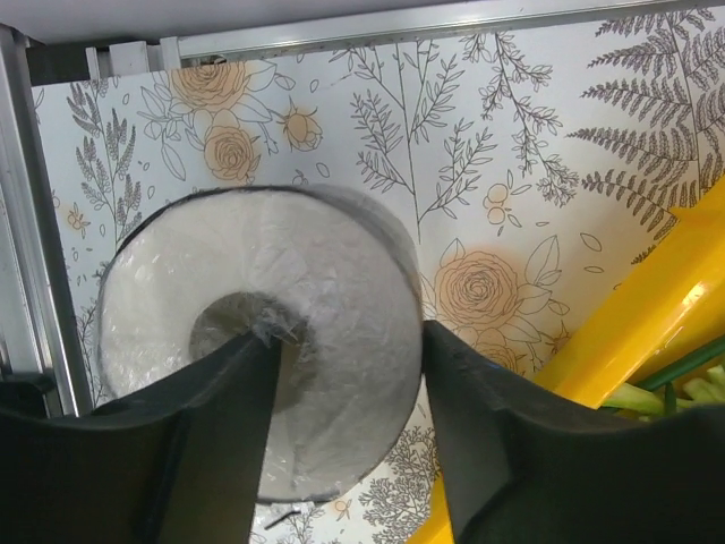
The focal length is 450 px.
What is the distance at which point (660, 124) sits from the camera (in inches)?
7.68

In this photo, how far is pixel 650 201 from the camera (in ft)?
0.661

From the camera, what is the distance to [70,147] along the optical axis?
0.234 m

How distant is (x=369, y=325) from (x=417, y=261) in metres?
0.101

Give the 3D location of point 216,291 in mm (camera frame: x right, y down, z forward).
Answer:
(-38, 4, 124)

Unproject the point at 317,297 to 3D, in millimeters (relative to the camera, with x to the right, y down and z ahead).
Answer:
(-10, 6, 123)

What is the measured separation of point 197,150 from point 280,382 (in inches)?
5.78

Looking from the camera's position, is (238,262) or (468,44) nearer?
(238,262)

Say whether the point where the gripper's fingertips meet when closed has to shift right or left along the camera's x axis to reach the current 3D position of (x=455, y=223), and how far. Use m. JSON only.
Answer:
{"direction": "right", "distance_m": 0.051}

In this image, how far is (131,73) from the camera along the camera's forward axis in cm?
24.0

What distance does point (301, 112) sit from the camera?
215mm

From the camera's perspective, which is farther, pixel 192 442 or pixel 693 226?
pixel 693 226

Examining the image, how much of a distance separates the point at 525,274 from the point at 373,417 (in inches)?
4.85

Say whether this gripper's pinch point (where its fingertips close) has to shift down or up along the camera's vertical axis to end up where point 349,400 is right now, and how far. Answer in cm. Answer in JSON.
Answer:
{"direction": "down", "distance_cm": 1.8}

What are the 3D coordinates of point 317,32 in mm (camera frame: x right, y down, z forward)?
(-18, -121, 220)

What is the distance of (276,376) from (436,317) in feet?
0.371

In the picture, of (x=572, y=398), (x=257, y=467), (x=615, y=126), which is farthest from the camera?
(x=615, y=126)

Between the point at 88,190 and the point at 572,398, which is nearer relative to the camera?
the point at 572,398

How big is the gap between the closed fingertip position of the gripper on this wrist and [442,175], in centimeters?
10.1

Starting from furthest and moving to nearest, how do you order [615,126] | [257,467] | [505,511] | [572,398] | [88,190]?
[88,190]
[615,126]
[572,398]
[257,467]
[505,511]

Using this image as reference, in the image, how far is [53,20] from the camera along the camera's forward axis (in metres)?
0.226

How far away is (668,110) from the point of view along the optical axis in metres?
0.194

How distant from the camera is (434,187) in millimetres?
213

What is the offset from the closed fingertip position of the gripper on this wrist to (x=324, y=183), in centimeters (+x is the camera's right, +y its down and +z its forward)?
(-1.3, -6.4, 7.0)

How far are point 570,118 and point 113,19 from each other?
0.754 feet

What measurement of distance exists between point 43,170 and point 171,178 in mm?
78

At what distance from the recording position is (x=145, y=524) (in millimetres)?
62
